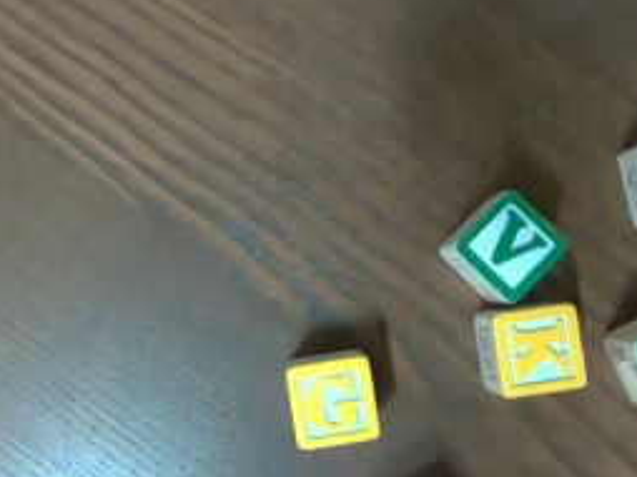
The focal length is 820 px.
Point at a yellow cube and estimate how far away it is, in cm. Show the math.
Location: (332, 410)
Edges: (325, 357), (340, 446)
Size in pixels = sqrt((340 - 325)^2 + (446 - 357)^2) = 90 px
Actual size ≈ 3.2 cm
Depth = focal length * actual size / size in pixels = 820 * 3.2 / 90 = 29.2 cm
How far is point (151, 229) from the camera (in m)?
0.33
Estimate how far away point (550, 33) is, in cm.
32.3
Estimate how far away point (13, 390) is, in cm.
33.0
